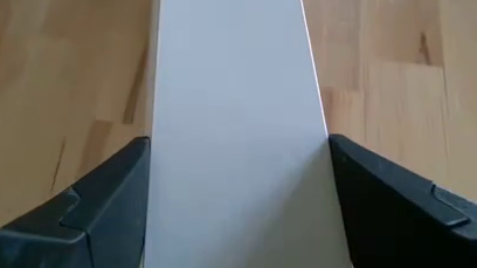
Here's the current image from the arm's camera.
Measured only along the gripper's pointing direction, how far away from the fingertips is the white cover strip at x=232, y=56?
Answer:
0.5 in
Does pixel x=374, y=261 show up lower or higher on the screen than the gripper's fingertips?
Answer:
lower
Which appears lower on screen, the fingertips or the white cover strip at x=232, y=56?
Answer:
the fingertips
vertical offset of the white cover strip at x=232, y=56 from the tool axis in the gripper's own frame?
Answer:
up 1.0 in
